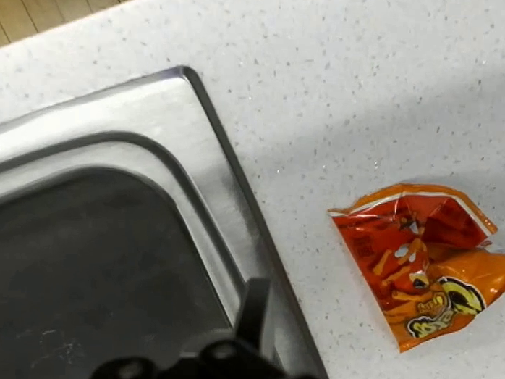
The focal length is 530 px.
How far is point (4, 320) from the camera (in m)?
0.49
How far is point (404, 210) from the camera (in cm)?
33.4
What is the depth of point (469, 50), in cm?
34.1
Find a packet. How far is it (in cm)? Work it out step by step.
Pixel: (414, 229)
Endpoints: (405, 184), (474, 317)
Span in pixels = √((474 − 405)² + (317 − 184)²) = 150 px
Real span ≈ 9.5 cm
Distance from the camera = focal length × real span ÷ span in pixels = 530 × 9.5 ÷ 150 = 33.6 cm
